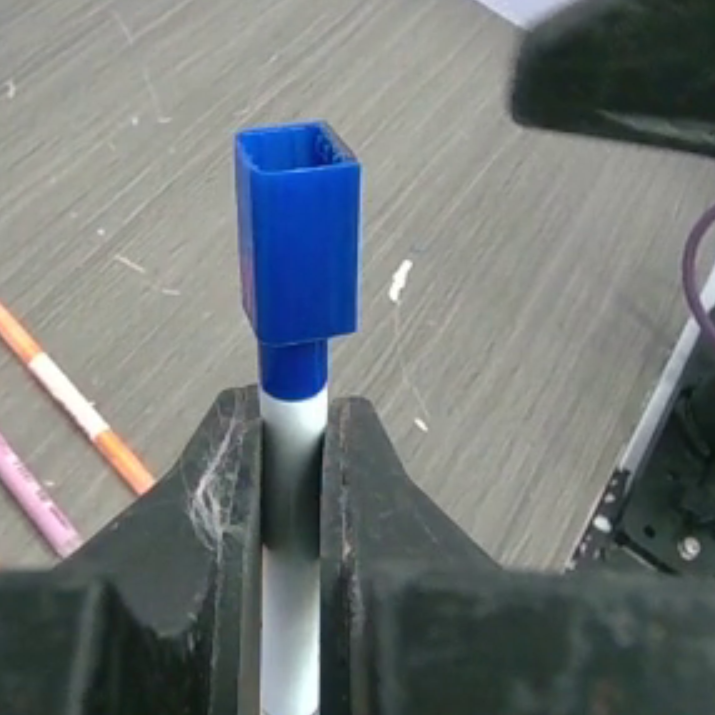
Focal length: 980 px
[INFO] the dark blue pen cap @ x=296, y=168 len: 25 millimetres.
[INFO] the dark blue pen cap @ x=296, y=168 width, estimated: 13 millimetres.
